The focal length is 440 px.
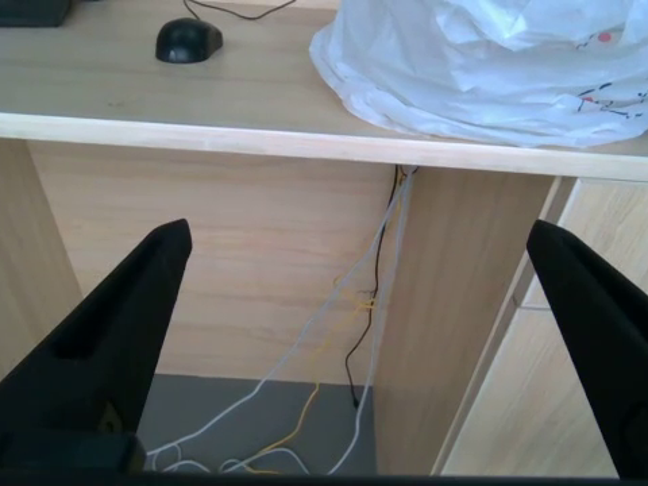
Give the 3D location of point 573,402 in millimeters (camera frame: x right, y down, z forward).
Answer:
(256, 165, 440)

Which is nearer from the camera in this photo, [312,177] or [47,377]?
[47,377]

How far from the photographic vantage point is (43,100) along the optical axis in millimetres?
321

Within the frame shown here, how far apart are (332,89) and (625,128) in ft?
0.712

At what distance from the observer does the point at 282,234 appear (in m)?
0.888

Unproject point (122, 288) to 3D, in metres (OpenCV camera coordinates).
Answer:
(-0.045, 0.010, 0.097)

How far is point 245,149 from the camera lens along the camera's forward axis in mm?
303

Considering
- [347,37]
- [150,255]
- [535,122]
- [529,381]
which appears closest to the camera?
[150,255]

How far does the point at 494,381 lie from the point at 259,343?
752 millimetres

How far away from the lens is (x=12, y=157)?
757mm

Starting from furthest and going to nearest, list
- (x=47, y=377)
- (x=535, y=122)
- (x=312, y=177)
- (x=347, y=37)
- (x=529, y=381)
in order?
(x=312, y=177) > (x=529, y=381) > (x=347, y=37) > (x=535, y=122) > (x=47, y=377)

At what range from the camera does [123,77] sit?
0.369m

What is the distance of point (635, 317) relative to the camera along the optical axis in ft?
0.305

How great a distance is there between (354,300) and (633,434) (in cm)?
88.8

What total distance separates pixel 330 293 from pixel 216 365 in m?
0.414

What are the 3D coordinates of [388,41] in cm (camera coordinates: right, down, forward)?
(4.0, -12.7, 27.5)

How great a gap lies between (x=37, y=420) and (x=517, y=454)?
0.561 metres

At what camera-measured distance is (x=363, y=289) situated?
0.942 m

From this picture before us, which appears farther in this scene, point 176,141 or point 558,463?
point 558,463

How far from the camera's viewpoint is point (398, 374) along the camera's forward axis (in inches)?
32.57

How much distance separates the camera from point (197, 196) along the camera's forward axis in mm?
844

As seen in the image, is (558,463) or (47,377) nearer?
(47,377)

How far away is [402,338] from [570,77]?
0.611 metres
